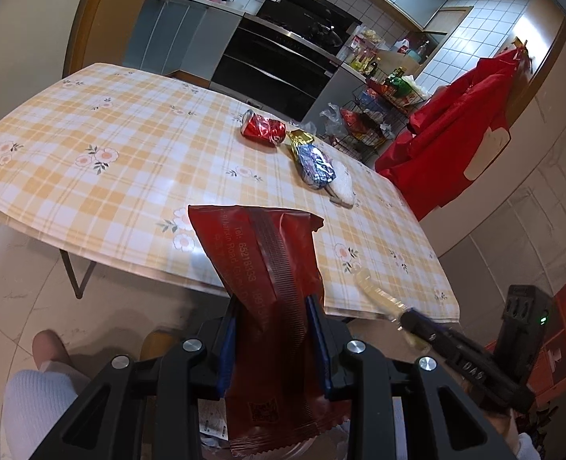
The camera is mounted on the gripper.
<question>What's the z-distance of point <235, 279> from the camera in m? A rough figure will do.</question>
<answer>0.10 metres</answer>
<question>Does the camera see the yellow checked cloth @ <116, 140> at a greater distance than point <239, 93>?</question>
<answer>no</answer>
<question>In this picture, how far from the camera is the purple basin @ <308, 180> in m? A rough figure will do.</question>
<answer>purple basin not found</answer>
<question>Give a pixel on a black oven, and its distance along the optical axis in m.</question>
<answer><275, 65>, 1.69 metres</answer>
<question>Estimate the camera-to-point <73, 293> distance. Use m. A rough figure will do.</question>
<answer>0.50 metres</answer>
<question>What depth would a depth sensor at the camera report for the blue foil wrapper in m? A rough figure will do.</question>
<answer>0.51 metres</answer>
